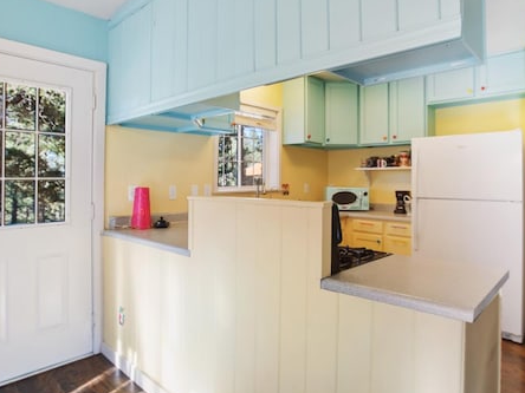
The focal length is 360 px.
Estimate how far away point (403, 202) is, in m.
4.008
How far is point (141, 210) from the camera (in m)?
2.678
